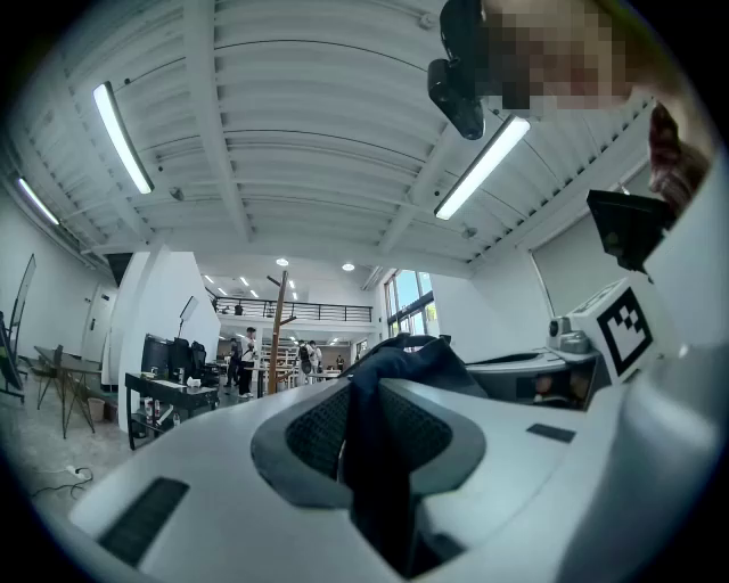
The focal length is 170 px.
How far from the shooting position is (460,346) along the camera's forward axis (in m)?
3.43

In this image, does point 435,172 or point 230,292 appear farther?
point 230,292

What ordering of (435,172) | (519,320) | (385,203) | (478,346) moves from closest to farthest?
(435,172)
(385,203)
(519,320)
(478,346)

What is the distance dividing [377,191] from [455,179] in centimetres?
87.9

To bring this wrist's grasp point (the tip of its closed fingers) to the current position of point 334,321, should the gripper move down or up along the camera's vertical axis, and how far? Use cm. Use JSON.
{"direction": "down", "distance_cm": 113.1}

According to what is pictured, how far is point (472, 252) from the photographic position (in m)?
2.85

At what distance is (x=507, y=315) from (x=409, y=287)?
148.33 inches

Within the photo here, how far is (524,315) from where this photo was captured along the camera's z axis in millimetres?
2146

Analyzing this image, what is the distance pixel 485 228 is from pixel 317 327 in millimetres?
6229

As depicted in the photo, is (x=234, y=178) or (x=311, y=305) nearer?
(x=234, y=178)

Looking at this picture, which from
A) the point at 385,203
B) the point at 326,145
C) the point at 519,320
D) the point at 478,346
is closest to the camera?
the point at 326,145

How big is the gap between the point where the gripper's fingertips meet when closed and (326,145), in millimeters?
1824

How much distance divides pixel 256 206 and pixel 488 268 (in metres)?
3.84

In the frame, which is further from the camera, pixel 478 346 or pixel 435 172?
pixel 478 346

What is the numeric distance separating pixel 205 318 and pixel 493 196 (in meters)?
6.83

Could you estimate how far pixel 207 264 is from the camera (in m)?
5.82

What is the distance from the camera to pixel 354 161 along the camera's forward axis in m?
1.42

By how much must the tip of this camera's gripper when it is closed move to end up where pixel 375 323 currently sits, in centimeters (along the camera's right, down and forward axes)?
(42.8, 125.6, 688.2)

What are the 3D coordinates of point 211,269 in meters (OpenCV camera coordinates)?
(-6.765, -1.018, 6.076)

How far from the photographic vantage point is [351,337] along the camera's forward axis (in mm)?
7108

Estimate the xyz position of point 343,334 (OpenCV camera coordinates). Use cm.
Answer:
(-87.9, 173.6, 694.9)

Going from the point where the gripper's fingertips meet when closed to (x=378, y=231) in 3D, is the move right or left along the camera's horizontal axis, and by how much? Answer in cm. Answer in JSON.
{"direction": "right", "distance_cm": 19.2}

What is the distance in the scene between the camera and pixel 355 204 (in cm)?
190.5

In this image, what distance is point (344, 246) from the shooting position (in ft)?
8.19

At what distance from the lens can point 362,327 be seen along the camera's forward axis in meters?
6.99

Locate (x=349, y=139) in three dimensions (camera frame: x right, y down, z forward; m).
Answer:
(-0.137, -1.350, 1.218)

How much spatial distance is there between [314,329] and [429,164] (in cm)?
641.3
